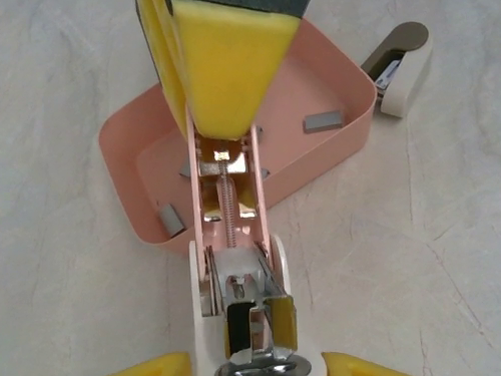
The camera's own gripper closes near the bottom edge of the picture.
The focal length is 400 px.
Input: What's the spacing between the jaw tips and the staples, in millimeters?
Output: 235 mm
